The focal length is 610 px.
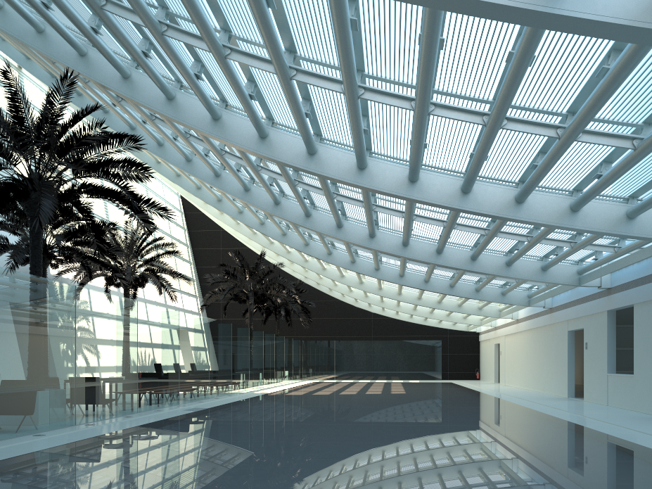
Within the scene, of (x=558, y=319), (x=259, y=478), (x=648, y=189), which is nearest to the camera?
(x=259, y=478)

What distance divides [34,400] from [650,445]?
9784 millimetres

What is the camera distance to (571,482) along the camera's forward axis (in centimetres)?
594

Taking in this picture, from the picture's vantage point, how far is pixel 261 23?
24.5ft

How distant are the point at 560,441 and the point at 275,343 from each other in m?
23.0

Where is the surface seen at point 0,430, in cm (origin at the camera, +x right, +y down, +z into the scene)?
(-496, 280, 906)

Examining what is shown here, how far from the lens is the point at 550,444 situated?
8812 millimetres

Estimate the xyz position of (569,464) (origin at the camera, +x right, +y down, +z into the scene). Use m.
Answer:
(2.94, 2.62, 7.01)

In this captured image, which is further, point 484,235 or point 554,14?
point 484,235

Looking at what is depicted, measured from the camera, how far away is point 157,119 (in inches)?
613

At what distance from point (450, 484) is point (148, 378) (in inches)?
415

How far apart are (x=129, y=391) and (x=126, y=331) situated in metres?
1.36

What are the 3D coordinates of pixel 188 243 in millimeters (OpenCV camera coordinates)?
(-9540, 21, 43434)

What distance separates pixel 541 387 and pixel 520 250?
35.7 feet

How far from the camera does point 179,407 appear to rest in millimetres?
15733

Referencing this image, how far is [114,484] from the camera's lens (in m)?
5.91

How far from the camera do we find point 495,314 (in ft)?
93.6

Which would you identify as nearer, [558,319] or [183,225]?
[558,319]

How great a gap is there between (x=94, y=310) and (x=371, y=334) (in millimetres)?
30530

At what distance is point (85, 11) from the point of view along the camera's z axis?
11114 millimetres

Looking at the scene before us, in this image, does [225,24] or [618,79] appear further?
[225,24]

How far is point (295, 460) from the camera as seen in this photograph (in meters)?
7.38

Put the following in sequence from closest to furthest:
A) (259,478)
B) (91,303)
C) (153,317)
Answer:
(259,478) → (91,303) → (153,317)
